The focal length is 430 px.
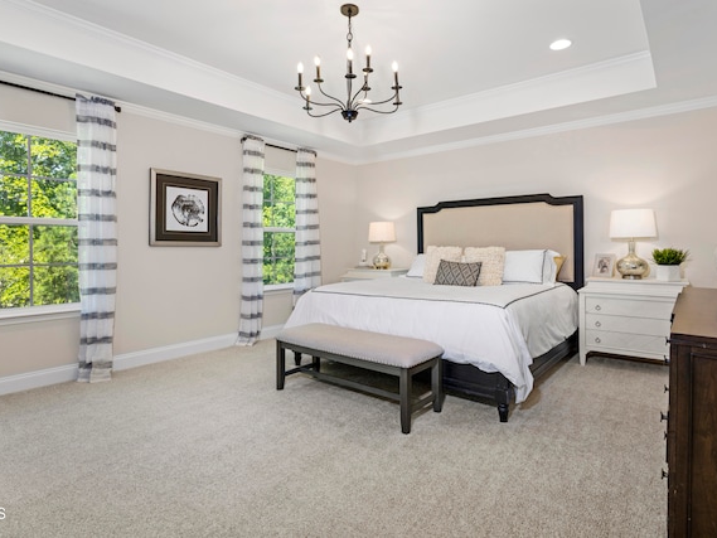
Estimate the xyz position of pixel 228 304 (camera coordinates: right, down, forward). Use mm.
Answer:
(-1432, 390, 4764)

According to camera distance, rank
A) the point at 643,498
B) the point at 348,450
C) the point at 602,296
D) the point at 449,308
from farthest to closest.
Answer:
the point at 602,296
the point at 449,308
the point at 348,450
the point at 643,498

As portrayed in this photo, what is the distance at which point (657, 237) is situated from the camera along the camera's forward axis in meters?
3.99

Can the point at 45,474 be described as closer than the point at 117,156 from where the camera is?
Yes

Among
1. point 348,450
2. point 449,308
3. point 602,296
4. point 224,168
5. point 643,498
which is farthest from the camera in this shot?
point 224,168

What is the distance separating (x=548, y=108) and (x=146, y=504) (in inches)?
167

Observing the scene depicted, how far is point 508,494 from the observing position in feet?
6.12

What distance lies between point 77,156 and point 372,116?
3.07m

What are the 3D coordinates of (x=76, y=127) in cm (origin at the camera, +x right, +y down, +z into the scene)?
(-233, -117, 360)

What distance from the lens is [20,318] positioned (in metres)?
3.36

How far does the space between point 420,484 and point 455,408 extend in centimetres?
97

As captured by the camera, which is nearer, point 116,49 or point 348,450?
point 348,450

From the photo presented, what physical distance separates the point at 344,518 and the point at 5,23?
354 centimetres

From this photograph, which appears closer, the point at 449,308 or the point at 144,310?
the point at 449,308

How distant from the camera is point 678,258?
3607mm

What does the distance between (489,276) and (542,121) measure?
1738 mm

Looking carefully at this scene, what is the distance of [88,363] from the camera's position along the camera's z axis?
141 inches

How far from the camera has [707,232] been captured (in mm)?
3758

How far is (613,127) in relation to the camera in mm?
4194

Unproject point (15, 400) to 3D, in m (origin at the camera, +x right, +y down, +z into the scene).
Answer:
(-2.47, 0.94, 3.14)

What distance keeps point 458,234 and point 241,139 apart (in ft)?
9.02

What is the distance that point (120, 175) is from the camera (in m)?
3.86

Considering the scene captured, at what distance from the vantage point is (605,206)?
4284 millimetres
